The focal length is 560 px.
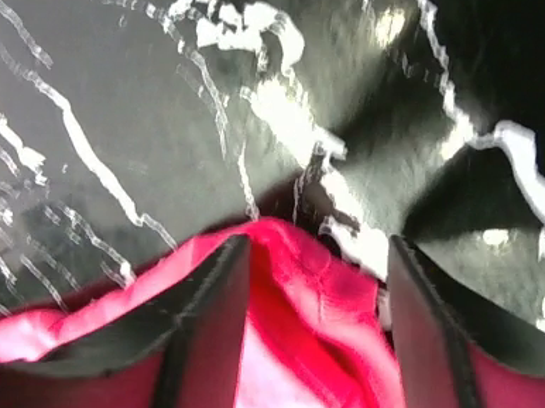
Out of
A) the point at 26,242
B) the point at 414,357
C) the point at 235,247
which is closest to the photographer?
the point at 414,357

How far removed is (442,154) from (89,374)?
9.6 centimetres

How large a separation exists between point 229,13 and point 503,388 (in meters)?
0.110

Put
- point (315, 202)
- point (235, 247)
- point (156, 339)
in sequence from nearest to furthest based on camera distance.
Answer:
point (156, 339) → point (235, 247) → point (315, 202)

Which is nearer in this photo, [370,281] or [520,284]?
[520,284]

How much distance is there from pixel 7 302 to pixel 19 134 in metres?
0.149

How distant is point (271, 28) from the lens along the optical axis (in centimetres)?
13.3

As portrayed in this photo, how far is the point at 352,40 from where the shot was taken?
0.124 meters

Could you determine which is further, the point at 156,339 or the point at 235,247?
the point at 235,247

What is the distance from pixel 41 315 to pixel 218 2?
22.8cm

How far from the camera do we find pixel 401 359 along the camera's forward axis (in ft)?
0.430

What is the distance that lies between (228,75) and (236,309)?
0.062 metres

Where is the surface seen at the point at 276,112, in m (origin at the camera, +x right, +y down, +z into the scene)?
(0.001, -0.025, 0.148)

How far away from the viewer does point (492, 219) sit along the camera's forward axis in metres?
0.133

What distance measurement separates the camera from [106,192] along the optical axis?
213 millimetres

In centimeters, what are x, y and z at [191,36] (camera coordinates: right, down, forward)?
(-2.1, -4.5, 14.8)

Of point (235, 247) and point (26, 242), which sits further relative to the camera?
point (26, 242)

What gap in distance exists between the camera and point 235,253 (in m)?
0.133

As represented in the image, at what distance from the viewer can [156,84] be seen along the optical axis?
0.165 m

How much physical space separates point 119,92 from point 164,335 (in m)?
0.110

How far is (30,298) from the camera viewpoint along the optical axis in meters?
0.312

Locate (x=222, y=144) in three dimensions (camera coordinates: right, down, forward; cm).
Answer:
(-1.5, -1.8, 16.6)

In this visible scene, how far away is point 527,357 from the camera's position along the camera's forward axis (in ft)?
0.227
